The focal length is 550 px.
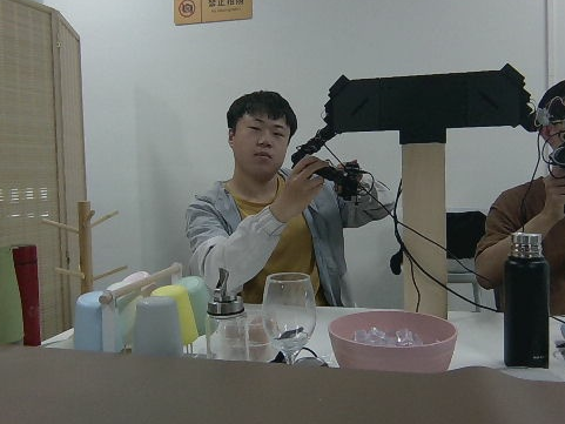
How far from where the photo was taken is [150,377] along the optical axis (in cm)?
65.1

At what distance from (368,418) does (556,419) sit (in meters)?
0.175

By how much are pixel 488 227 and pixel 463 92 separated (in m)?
0.581

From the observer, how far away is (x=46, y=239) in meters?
1.939

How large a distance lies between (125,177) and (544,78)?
2038 mm

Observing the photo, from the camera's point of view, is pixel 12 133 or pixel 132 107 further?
pixel 132 107

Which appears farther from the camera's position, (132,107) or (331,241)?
(132,107)

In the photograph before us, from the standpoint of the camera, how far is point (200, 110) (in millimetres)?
2697

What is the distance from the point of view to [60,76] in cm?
198.6

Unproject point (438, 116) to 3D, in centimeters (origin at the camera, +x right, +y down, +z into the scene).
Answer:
(34.2, -20.9, 119.1)

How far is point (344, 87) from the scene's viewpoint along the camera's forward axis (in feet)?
4.067

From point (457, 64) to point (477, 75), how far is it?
1.372m

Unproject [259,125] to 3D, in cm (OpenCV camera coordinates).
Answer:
(-6.2, -23.0, 143.5)

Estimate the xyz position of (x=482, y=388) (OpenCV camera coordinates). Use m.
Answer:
(0.213, 0.188, 0.588)

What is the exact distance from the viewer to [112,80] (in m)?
2.781

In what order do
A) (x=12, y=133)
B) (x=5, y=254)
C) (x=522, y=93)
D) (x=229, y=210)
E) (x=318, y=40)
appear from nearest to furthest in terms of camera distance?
(x=5, y=254), (x=522, y=93), (x=229, y=210), (x=12, y=133), (x=318, y=40)

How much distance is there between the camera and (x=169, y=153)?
2746 millimetres

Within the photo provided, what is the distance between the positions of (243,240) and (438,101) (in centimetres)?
53.4

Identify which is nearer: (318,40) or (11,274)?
(11,274)

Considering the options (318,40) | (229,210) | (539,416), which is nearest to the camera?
(539,416)

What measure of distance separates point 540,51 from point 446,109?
1.465 metres

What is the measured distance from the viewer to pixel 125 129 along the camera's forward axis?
2.785 m

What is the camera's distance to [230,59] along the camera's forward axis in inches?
104.09
